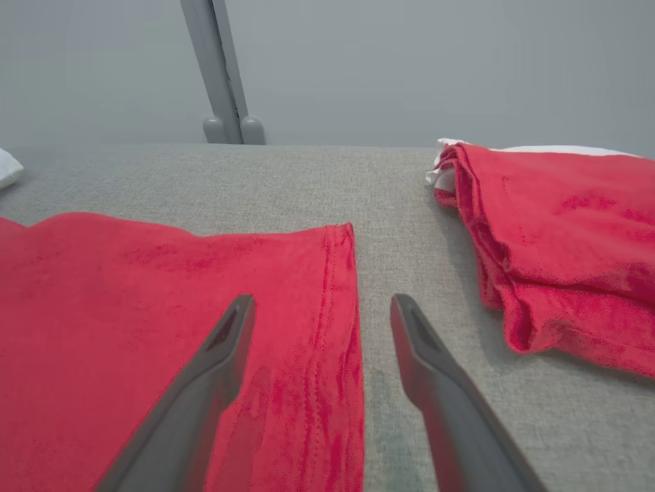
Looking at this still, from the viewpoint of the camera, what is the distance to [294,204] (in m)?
0.227

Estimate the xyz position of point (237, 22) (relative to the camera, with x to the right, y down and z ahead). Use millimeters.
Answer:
(-135, -331, 517)

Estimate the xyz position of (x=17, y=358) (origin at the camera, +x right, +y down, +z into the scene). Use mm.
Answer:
(-133, 48, 134)

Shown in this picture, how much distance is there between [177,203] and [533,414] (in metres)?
0.230

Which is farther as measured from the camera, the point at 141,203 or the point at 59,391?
the point at 141,203

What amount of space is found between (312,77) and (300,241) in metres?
0.456

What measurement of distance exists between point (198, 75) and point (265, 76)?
11.4 cm

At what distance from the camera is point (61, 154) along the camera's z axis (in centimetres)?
30.5

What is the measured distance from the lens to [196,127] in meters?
0.644

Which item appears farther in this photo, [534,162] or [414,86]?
[414,86]

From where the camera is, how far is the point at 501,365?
141 mm

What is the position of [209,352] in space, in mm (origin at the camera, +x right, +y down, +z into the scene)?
(-29, 25, 79)

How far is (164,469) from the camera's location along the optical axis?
5.2 centimetres

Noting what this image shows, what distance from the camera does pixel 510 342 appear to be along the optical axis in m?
0.128

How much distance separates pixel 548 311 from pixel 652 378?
0.213ft

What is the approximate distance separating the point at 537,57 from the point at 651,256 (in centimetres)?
49.3

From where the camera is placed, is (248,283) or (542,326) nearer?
(542,326)

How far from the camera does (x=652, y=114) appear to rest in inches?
20.75

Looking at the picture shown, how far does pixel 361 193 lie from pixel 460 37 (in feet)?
1.310

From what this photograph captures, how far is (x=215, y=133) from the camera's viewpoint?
63.9 centimetres

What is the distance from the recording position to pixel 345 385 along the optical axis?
0.424 ft

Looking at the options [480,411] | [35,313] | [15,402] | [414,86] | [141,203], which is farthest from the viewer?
[414,86]

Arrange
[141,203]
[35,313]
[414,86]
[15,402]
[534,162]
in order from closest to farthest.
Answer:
[15,402], [35,313], [534,162], [141,203], [414,86]
